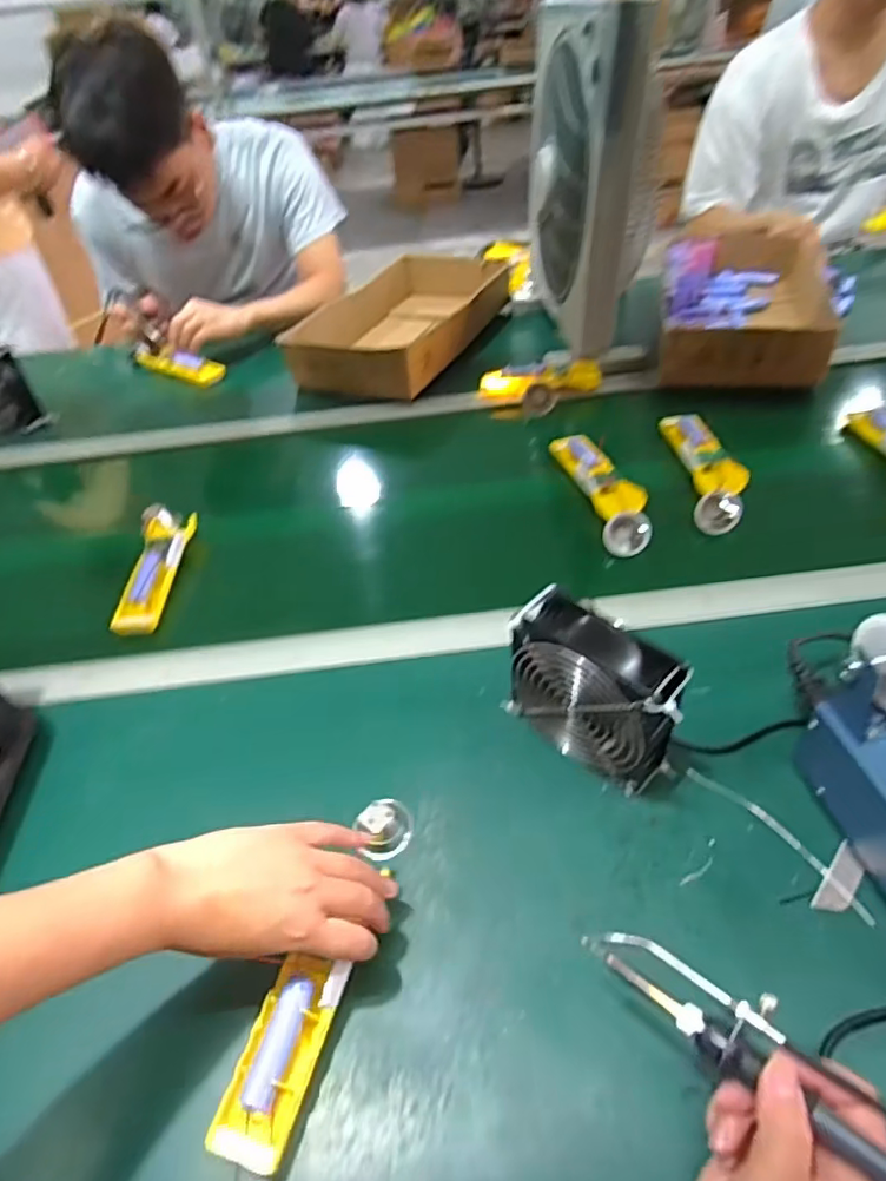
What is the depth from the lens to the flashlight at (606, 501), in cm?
76.7
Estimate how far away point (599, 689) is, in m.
0.47
